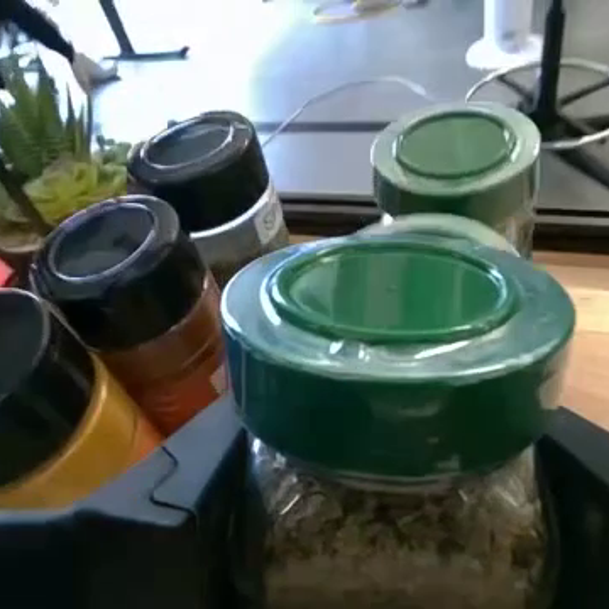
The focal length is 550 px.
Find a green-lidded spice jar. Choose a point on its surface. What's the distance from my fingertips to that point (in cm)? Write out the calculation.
Where the fingertips would meet: pixel (380, 399), depth ≈ 10.9 cm
Green-lidded spice jar: pixel (401, 330), depth ≈ 6.9 cm
Forward = object depth - fingertip depth = 6.9 - 10.9 = -4.0 cm
Right of the fingertips ≈ -0.1 cm
Down from the fingertips ≈ -1.5 cm
Straight-line distance = √(forward² + right² + down²) = √((-4.0)² + (-0.1)² + (-1.5)²) = 4.3 cm
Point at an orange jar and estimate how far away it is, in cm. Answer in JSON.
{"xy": [119, 271], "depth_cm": 14.4}
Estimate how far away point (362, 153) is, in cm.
188.1
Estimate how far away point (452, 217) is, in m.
0.131
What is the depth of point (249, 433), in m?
0.079
